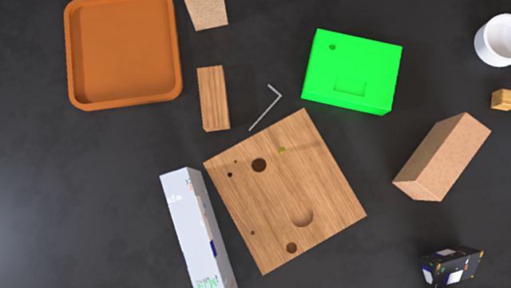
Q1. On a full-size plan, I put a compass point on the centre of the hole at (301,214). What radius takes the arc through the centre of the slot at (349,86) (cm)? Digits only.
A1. 20.8

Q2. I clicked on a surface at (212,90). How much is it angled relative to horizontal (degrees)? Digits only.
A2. 0

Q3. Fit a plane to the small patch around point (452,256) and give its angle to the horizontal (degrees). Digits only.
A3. 88

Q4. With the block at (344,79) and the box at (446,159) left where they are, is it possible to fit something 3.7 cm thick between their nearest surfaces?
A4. Yes

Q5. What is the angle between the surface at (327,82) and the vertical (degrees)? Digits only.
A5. 90

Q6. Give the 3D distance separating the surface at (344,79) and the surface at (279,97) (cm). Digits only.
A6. 10.5

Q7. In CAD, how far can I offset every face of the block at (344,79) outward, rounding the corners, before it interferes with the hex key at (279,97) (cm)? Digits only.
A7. 3.1

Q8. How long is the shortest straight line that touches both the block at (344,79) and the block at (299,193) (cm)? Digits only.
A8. 2.2

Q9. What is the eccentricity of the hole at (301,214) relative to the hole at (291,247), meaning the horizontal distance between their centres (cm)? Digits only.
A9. 5.0

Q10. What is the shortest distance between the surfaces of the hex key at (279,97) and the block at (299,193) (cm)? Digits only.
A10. 1.2

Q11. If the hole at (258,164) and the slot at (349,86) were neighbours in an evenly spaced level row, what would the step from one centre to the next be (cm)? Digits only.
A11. 18.3

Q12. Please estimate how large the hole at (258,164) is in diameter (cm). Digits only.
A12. 2.3

